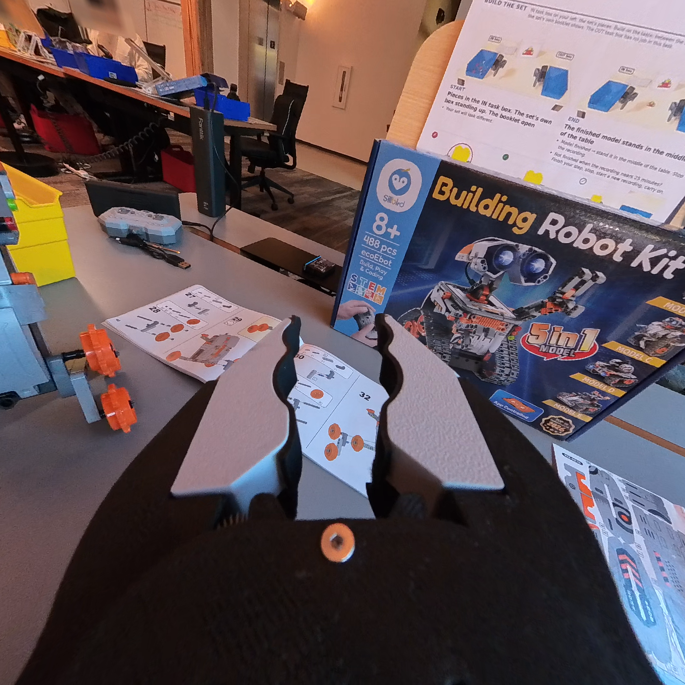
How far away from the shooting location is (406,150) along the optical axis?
260 mm

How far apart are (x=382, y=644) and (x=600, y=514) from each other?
13.94 inches

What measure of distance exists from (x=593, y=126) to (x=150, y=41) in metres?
7.068

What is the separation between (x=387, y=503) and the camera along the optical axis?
22.9cm

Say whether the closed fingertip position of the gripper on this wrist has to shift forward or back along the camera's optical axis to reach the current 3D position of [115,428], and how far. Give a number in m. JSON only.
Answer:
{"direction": "forward", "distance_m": 0.067}

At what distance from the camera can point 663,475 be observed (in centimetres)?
33.3

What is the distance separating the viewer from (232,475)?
6.5cm

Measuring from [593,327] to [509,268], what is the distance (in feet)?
0.301

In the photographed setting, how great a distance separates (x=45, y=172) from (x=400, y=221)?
3.306 m

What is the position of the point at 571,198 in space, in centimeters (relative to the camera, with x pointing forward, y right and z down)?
(23.1, 18.4, -11.6)

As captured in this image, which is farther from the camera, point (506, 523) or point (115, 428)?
point (115, 428)

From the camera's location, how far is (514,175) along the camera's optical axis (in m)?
0.334

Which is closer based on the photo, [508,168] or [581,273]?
[581,273]

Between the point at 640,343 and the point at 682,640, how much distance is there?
0.221 metres

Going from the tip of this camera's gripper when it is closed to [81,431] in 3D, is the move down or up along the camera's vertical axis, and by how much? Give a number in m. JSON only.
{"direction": "down", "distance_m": 0.083}

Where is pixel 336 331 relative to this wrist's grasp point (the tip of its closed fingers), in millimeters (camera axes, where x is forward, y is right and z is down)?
(251, -6, -3)

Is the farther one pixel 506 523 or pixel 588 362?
pixel 588 362

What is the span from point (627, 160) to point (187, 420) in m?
0.462

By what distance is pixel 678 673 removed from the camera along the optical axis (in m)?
0.193

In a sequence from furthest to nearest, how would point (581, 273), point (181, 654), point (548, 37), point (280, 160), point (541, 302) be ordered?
1. point (280, 160)
2. point (548, 37)
3. point (541, 302)
4. point (581, 273)
5. point (181, 654)

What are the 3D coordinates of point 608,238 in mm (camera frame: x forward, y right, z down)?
(228, 211, -83)

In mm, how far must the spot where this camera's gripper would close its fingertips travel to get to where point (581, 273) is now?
232

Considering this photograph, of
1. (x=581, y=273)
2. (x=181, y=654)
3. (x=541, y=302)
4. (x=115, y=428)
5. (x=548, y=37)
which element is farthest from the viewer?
(x=548, y=37)

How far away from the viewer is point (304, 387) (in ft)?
0.996

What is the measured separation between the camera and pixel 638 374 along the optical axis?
0.267 meters

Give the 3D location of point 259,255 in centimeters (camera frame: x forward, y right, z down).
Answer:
(52.4, -15.1, -15.9)

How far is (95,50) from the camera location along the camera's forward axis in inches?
86.91
